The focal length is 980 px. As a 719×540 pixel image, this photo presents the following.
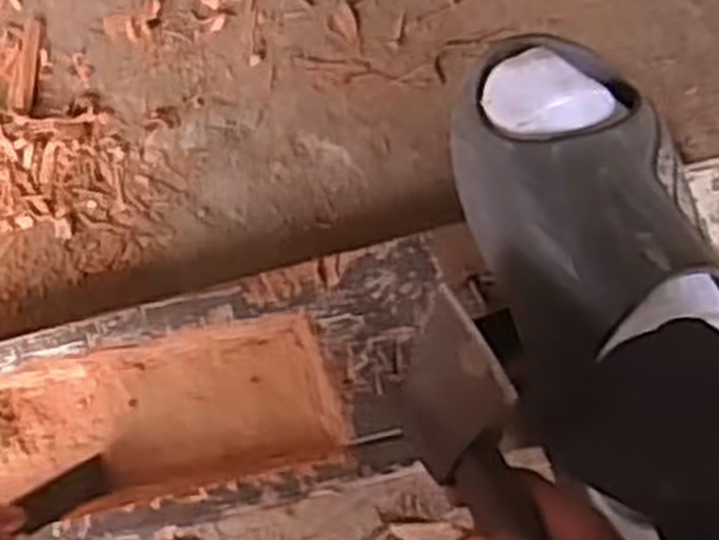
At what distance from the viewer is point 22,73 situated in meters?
0.643

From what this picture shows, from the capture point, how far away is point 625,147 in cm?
53.7

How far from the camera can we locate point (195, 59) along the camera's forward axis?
649 mm

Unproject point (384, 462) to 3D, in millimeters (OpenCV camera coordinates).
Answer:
(10, 110, 603)

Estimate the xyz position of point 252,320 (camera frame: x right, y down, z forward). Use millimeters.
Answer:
(-70, 30, 614)

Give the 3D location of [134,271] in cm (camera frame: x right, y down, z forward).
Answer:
(-15.6, 0.0, 65.6)

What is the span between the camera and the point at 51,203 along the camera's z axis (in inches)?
25.59

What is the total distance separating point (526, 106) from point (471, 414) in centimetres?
16.3

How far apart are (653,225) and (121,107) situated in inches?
13.58

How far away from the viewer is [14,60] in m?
0.642

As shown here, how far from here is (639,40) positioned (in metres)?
0.665

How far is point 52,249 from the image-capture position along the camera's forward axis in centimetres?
65.3

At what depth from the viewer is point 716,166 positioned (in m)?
0.610

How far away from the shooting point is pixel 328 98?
656 millimetres
